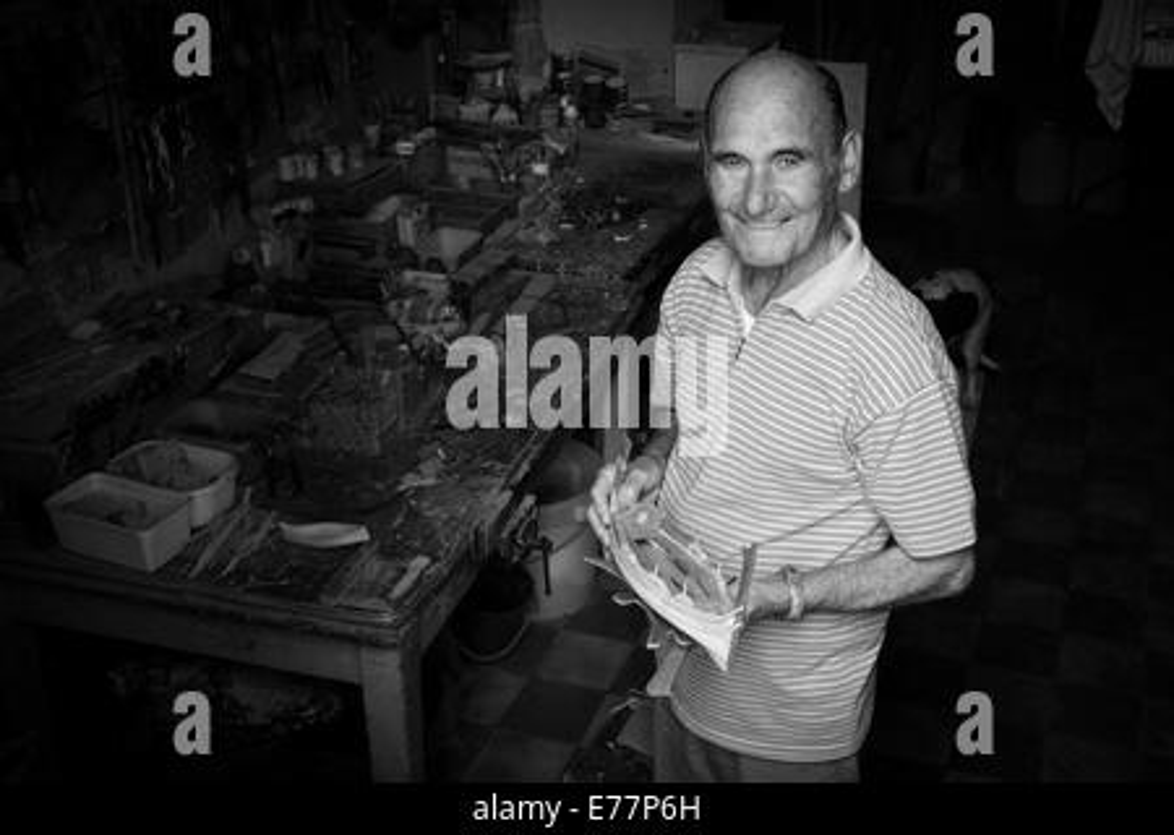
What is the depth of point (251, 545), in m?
3.42
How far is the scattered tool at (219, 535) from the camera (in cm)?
343.0
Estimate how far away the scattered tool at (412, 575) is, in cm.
328.0
